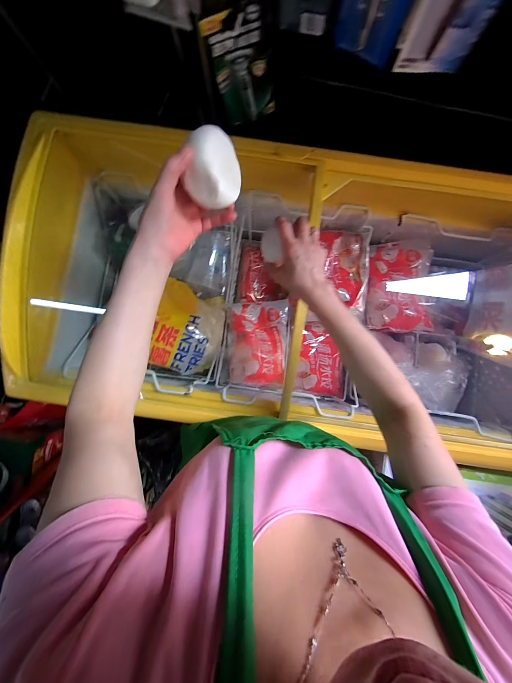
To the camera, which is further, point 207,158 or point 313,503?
point 207,158

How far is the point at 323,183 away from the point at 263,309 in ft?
1.06

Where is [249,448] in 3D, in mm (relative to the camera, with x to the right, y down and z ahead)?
(-6, 106, 250)

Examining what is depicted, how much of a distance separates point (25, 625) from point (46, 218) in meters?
0.65

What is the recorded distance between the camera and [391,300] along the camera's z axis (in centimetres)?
66.5

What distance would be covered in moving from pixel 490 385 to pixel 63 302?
48.81 inches

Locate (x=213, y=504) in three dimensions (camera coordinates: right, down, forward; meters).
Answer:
(-0.035, 0.133, 0.208)

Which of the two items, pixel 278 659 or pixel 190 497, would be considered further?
pixel 190 497

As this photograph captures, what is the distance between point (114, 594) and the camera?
14.4cm

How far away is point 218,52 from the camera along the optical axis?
43.7cm

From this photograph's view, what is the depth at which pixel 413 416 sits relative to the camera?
1.032 ft

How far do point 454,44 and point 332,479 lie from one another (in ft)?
1.97

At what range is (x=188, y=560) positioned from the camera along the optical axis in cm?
17.0

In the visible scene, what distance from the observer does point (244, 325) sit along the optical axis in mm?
685

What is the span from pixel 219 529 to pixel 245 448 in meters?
0.07

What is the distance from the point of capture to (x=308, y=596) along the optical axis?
0.17 metres

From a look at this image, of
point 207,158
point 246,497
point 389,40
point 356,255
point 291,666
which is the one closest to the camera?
point 291,666

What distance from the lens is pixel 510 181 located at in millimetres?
591

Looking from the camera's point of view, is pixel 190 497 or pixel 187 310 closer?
pixel 190 497

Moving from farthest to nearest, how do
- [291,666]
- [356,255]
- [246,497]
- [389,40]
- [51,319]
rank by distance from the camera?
[356,255]
[51,319]
[389,40]
[246,497]
[291,666]

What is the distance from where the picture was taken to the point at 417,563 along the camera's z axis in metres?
0.19

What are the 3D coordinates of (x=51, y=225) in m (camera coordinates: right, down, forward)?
(-0.441, -0.249, 0.545)

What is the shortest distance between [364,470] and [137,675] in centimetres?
21.6
